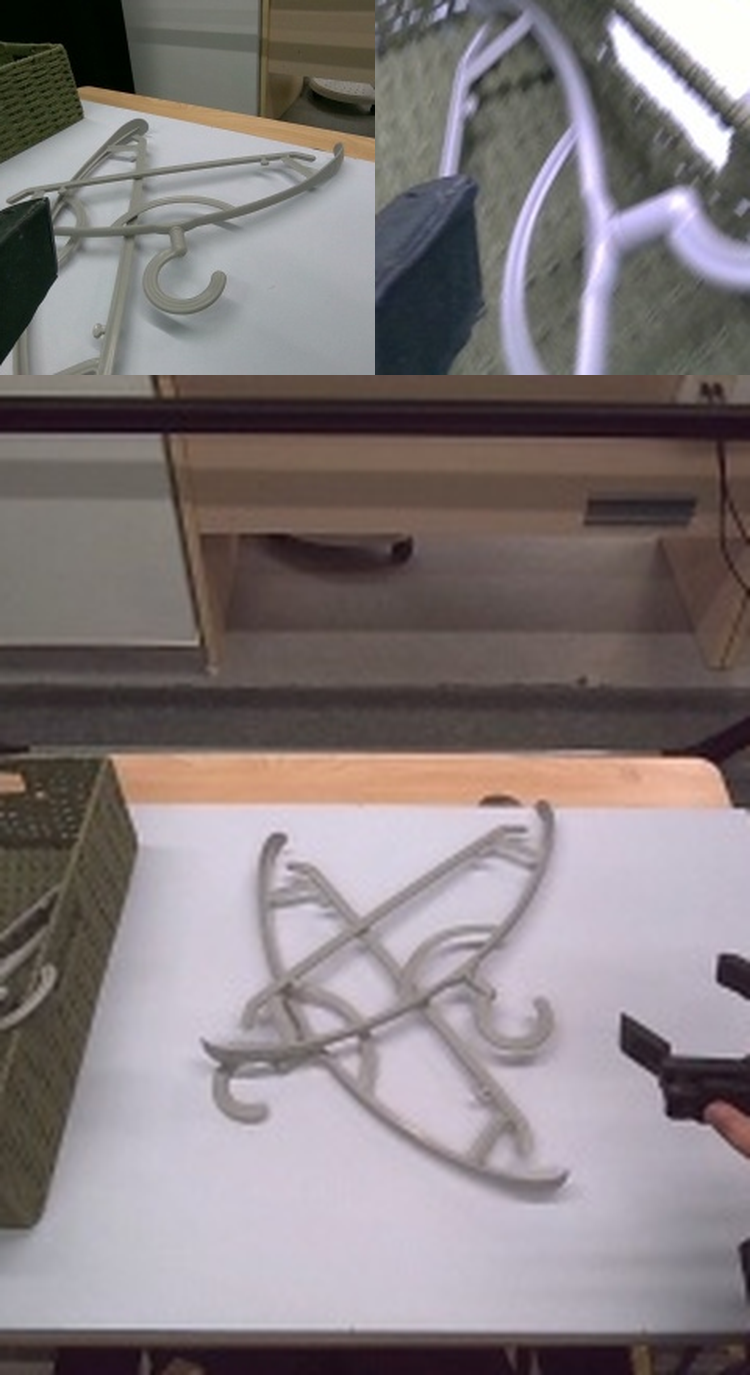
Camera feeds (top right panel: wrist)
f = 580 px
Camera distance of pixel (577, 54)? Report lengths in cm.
Depth: 28.2 centimeters.
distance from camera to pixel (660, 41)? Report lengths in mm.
Maybe 192 millimeters.
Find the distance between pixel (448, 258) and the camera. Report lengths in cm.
About 8.9 centimeters.
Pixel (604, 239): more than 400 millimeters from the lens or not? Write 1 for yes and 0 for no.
0
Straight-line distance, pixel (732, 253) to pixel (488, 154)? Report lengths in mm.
They're about 184 millimeters apart.
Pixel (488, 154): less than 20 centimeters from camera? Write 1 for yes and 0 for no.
0
